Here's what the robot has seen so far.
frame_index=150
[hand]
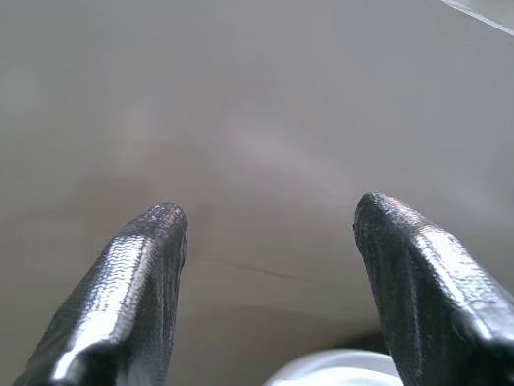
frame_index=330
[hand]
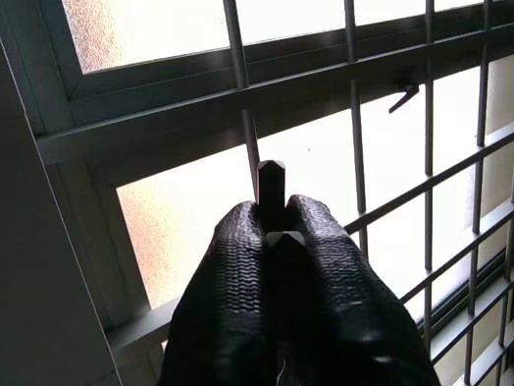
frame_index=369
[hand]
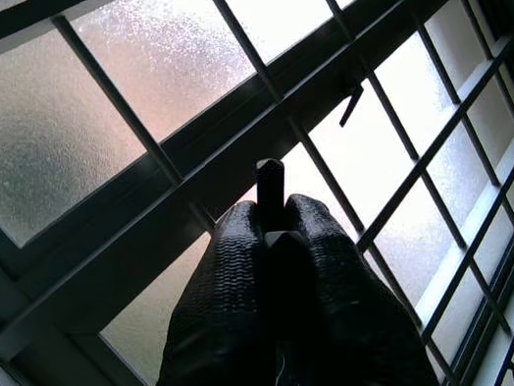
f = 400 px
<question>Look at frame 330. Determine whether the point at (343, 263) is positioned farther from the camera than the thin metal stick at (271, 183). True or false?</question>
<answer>False.</answer>
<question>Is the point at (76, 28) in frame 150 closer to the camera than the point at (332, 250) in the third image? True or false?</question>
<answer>False.</answer>
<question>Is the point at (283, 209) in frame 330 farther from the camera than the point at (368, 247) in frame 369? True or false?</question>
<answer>False.</answer>
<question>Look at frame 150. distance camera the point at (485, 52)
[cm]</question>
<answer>26.4 cm.</answer>
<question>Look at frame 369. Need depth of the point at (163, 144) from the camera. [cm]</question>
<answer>42.2 cm.</answer>
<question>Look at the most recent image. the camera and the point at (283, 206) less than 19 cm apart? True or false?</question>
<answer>True.</answer>
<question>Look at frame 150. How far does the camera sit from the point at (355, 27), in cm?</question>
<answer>24.1 cm.</answer>
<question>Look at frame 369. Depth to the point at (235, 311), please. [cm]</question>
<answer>5.9 cm.</answer>
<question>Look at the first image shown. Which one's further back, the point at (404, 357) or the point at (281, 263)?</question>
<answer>The point at (281, 263).</answer>
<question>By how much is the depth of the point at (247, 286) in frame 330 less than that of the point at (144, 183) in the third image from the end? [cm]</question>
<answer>20.7 cm.</answer>
